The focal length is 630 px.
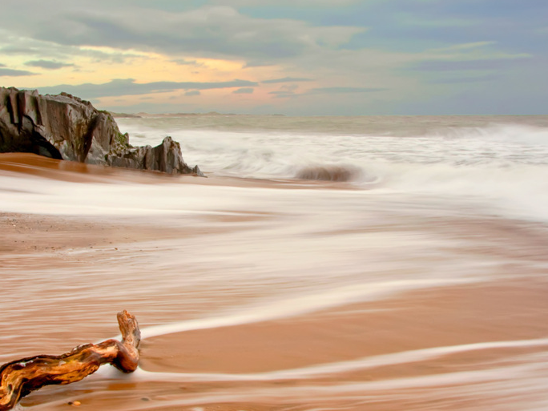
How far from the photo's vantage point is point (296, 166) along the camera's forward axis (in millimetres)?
20186

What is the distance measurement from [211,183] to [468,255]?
8.82 m

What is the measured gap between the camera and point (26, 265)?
16.4ft

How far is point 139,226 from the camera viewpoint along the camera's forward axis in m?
7.32

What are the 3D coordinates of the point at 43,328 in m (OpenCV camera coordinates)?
(-1.22, 0.65, 3.24)

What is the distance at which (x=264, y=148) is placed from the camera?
80.3 feet

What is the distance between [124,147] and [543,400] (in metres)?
14.8

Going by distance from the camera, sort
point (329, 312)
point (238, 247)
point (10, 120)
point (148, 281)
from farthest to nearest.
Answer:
point (10, 120) > point (238, 247) > point (148, 281) > point (329, 312)

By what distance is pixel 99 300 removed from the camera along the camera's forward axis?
386 centimetres

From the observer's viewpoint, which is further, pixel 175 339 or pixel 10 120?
pixel 10 120

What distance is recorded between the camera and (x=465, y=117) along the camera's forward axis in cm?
8005

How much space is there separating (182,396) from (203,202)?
26.2 feet

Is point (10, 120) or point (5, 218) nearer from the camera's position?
point (5, 218)

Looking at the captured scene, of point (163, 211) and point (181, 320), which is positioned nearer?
point (181, 320)

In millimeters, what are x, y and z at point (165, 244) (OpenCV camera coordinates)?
(-1073, 390, 6134)

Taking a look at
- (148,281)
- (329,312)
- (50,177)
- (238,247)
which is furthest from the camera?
(50,177)

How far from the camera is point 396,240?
6709 mm

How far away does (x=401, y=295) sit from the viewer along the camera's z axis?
13.9ft

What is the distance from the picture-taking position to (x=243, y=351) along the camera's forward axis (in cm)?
298

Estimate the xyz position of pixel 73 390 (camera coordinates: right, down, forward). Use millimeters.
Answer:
(-791, 729, 2411)

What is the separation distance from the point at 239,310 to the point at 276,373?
1.06m

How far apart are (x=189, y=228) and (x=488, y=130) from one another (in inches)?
1286

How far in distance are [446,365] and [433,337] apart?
0.43 meters
